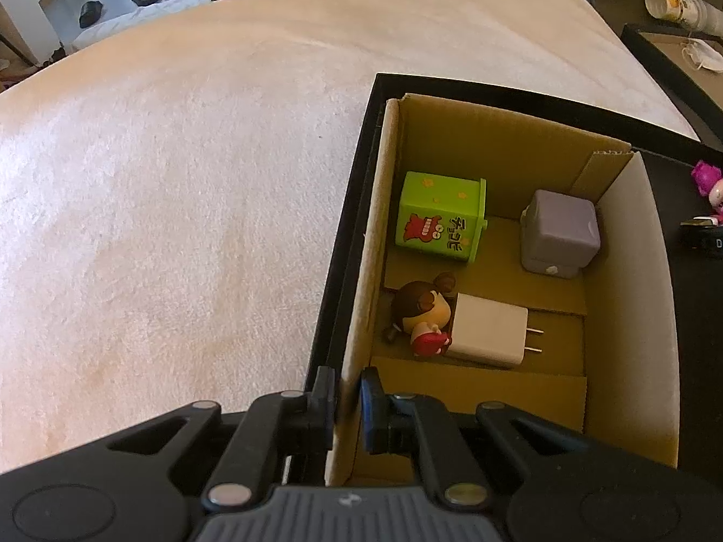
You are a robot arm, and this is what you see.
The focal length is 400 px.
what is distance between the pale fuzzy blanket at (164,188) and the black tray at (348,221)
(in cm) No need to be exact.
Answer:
~17 centimeters
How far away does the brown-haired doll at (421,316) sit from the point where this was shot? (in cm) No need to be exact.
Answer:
It's 22 centimeters away.
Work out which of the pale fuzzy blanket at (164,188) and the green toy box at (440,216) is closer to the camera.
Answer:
Should be the green toy box.
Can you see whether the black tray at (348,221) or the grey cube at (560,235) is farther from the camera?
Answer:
The farther one is the black tray.
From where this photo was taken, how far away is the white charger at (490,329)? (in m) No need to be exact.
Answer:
Depth: 0.22 meters.
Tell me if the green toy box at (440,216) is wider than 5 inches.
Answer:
no
